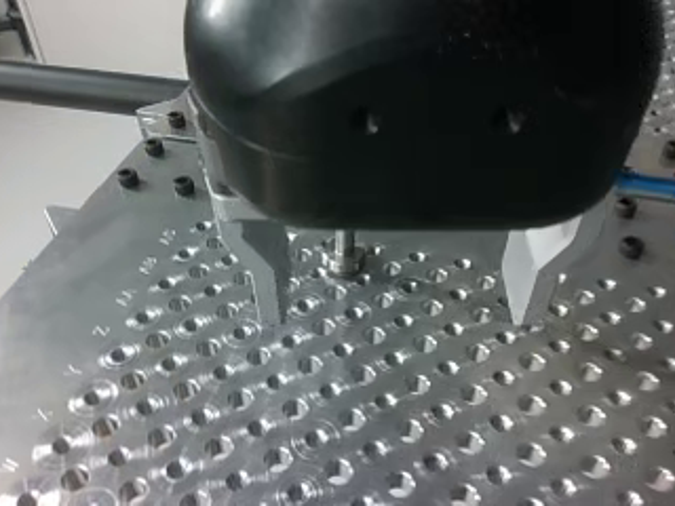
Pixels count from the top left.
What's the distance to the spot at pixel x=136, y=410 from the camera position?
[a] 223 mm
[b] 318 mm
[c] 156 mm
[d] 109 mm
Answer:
[a] 223 mm
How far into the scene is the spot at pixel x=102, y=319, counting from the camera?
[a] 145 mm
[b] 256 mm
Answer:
[b] 256 mm
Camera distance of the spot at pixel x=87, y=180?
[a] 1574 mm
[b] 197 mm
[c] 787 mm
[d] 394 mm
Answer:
[a] 1574 mm
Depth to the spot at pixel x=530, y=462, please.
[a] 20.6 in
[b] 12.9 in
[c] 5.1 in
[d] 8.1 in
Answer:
[d] 8.1 in
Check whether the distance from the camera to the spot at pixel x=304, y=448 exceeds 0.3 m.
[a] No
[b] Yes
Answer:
[a] No
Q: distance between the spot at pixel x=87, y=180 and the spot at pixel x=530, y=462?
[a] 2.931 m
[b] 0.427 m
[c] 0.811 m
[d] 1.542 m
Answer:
[d] 1.542 m
